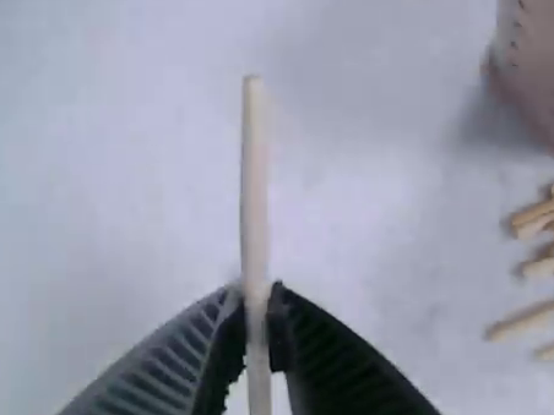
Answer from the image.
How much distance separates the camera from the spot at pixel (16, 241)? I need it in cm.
33.6 cm

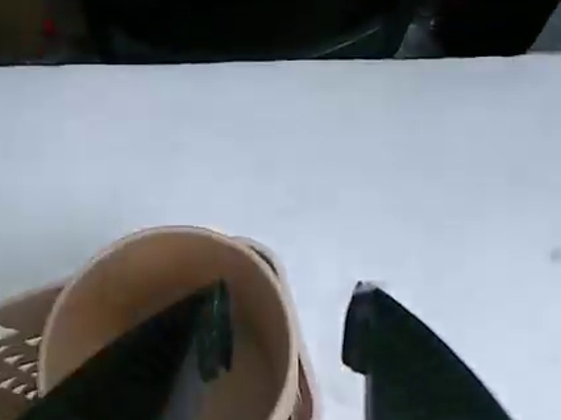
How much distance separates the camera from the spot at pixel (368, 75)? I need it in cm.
41.8 cm

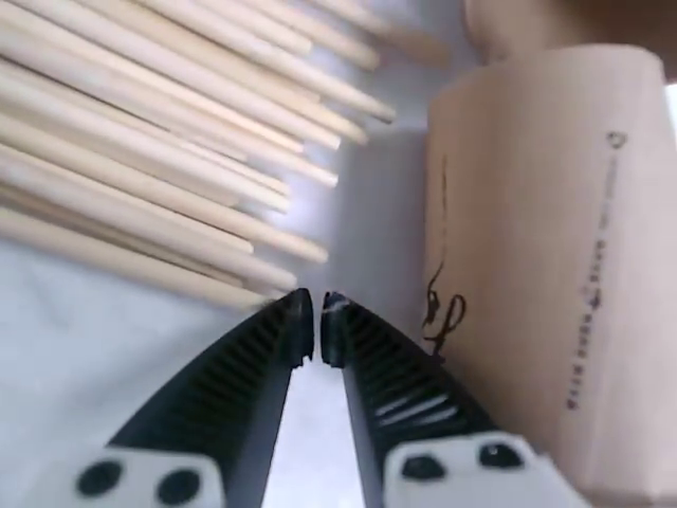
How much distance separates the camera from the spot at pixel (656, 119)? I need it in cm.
9.6 cm

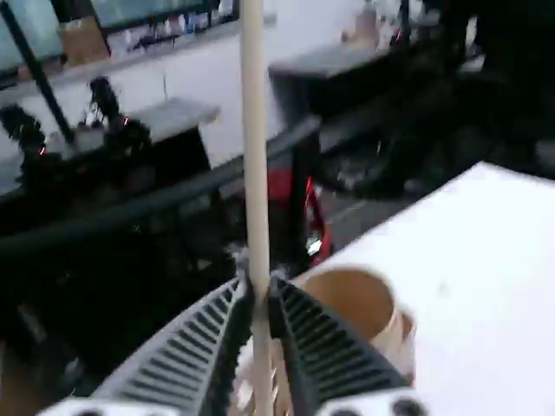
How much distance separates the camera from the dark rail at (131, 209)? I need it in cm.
44.6 cm

